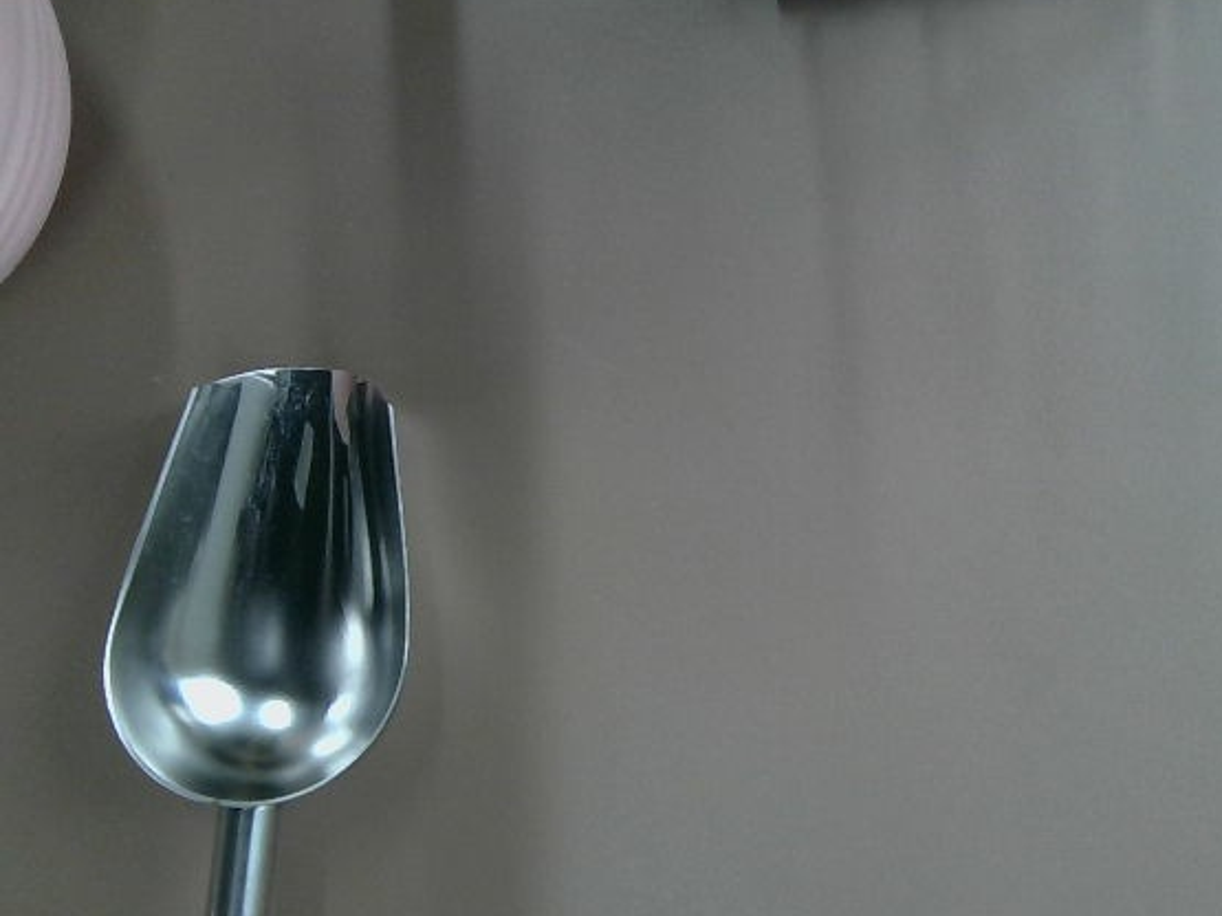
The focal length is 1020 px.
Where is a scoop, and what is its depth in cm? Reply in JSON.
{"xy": [258, 611], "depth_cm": 33.0}
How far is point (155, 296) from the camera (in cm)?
36.3
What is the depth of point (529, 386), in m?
0.364
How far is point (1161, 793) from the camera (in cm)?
36.6
